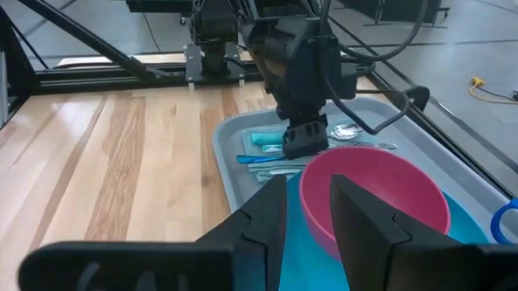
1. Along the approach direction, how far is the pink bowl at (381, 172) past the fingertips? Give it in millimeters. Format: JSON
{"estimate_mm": 219}
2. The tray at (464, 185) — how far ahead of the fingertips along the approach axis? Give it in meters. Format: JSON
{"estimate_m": 0.282}
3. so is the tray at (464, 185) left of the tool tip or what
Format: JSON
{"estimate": false}
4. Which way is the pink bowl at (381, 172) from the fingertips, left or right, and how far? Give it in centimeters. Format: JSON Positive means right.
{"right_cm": 11.4}
